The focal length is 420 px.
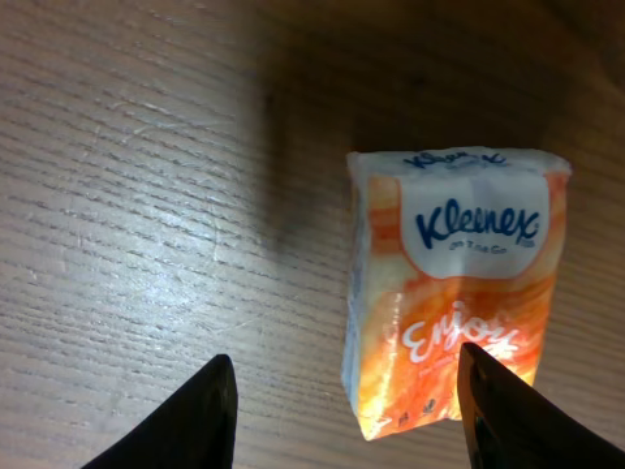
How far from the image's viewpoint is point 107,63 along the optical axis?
0.102m

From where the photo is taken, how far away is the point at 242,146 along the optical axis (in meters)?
0.111

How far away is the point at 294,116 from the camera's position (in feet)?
0.357

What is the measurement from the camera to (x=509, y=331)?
0.328ft

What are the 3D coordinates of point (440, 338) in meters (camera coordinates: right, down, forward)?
(0.031, 0.025, 0.101)

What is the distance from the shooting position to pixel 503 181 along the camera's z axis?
3.47 inches

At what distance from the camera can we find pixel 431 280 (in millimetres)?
92

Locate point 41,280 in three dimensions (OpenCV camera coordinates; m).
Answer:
(-0.076, 0.013, 0.122)

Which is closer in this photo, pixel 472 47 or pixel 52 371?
pixel 472 47

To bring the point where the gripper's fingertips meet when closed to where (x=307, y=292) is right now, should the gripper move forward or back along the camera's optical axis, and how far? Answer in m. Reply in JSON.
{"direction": "forward", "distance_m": 0.034}

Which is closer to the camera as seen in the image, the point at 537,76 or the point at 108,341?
the point at 537,76

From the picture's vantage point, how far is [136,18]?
99 millimetres

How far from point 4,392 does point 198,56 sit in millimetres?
119

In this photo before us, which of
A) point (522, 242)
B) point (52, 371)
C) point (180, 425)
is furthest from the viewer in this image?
point (52, 371)

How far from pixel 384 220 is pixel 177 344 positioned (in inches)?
3.23

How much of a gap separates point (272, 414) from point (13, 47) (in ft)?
0.419

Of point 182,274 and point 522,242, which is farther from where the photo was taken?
point 182,274

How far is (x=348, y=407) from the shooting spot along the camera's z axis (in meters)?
0.148

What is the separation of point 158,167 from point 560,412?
10.3 centimetres

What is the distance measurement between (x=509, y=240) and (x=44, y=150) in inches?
4.47

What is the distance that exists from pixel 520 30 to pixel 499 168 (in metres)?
0.041

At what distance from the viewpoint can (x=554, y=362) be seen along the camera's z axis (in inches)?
5.77

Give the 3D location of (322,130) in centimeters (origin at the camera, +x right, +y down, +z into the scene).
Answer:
(0.3, -2.7, 11.1)

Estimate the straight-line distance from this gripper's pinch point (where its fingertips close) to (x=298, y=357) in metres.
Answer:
0.045

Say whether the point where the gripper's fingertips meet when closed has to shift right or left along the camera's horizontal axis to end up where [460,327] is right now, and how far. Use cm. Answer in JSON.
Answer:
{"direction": "right", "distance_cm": 3.1}

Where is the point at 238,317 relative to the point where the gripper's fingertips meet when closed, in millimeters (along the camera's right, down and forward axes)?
(-27, -9, 36)

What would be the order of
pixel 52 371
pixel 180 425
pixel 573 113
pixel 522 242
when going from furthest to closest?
pixel 52 371 → pixel 573 113 → pixel 522 242 → pixel 180 425
